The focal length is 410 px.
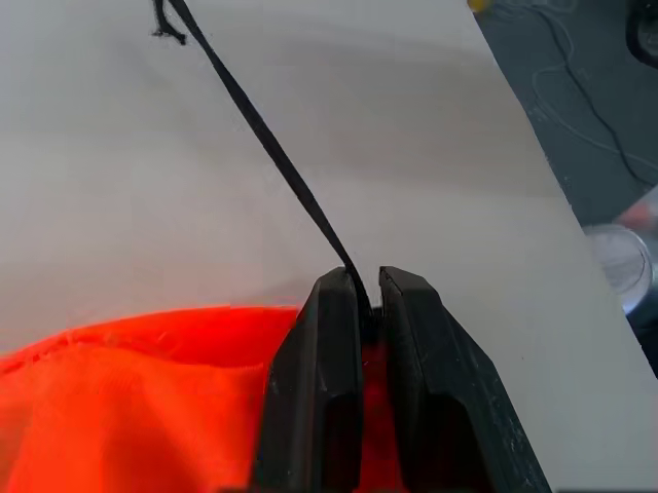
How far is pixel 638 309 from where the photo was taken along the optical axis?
0.963 feet

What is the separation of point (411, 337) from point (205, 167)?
9.8 centimetres

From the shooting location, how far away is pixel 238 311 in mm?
104

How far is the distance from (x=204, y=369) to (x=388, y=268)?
47 millimetres

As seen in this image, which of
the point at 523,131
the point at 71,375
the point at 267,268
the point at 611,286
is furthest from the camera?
the point at 523,131

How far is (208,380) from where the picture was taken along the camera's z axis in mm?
85

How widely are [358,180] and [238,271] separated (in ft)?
0.190

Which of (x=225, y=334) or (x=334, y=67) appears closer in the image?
(x=225, y=334)

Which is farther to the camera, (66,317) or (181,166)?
(181,166)

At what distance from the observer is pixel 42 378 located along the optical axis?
0.275ft

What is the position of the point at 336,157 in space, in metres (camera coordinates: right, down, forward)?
(0.004, -0.034, 0.153)

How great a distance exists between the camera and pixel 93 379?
84 millimetres

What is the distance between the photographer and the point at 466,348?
0.223 feet

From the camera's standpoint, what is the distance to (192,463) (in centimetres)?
7.6

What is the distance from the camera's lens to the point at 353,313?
0.247ft

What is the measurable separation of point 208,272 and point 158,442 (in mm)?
49

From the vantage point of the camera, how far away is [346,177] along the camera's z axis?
14.9 centimetres

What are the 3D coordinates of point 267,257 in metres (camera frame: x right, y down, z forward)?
(-0.018, 0.003, 0.124)

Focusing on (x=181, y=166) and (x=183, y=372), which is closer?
(x=183, y=372)

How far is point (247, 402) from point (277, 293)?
3.9cm

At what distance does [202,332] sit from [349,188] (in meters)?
0.075

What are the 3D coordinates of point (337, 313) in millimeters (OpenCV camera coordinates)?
(2, 12, 75)

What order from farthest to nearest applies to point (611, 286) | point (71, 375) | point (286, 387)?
point (611, 286), point (71, 375), point (286, 387)
